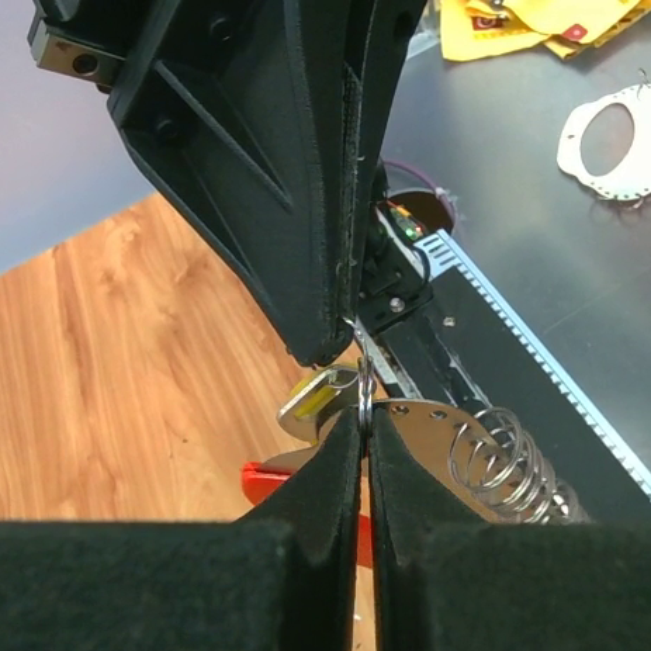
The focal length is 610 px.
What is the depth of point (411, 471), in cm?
10.3
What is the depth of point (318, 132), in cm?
12.7
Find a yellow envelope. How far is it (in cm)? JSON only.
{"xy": [474, 35], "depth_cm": 75.3}
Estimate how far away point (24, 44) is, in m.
0.63
